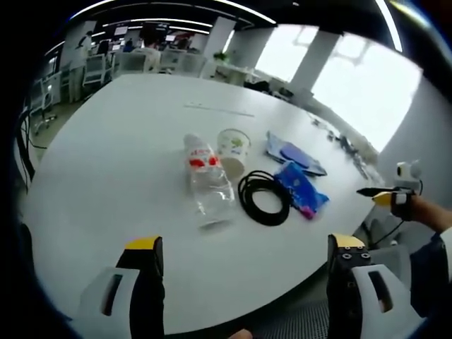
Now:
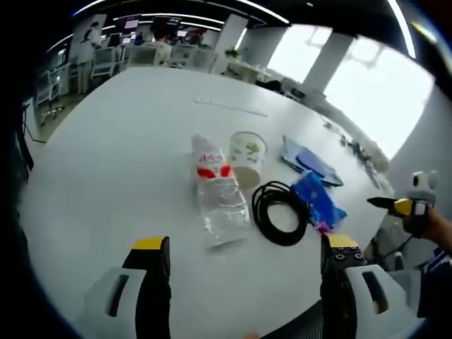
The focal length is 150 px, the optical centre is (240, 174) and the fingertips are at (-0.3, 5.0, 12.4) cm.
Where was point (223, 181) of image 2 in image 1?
[212, 169]
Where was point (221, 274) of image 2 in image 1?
[213, 250]
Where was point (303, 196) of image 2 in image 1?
[286, 184]
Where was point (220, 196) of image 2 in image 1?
[211, 181]
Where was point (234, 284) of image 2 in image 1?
[226, 259]
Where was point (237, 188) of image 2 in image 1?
[224, 175]
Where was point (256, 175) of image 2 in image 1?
[240, 165]
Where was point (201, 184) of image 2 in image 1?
[194, 174]
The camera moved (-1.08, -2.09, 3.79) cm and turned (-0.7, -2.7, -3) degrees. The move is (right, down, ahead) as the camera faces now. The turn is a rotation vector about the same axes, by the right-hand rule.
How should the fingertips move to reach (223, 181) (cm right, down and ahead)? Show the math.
Same point in image 1: (212, 169)
Lens distortion: small
Corrected for the turn = (212, 169) rotated by (0.7, 2.7, 3) degrees = (220, 166)
Parallax in y = 166 − 181 = -15 px
Pixels from centre = 166 − 174 = -8 px
Depth = (focal length × move down − pixels from centre × move ahead) ÷ parallax = (150 × (-2.09) − (-8) × 3.79) ÷ (-15) = (-313.5 − (-30.32)) ÷ (-15) = -283.18 ÷ (-15) = 18.9 cm
Right of the camera = (x − centre x) × depth ÷ focal length = (223 − 240) × 18.9 ÷ 150 = -2.1 cm
Down from the camera = (y − centre y) × depth ÷ focal length = (181 − 174) × 18.9 ÷ 150 = 0.9 cm
Offset = (right, down, depth) − fingertips = (-2.1, 0.9, 18.9) − (-0.3, 5.0, 12.4) = (-1.8, -4.1, 6.5) cm
Between the fingers? no
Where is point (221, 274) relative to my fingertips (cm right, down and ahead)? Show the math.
Same point in image 1: (213, 250)
Lens distortion: too large to triangulate
Estimated depth ≈ 15.0 cm
Right of the camera ≈ -2.3 cm
Down from the camera ≈ 12.0 cm
Offset = (right, down, depth) − fingertips = (-2.3, 12.0, 15.0) − (-0.3, 5.0, 12.4) = (-2.0, 7.0, 2.6) cm
Between the fingers? no
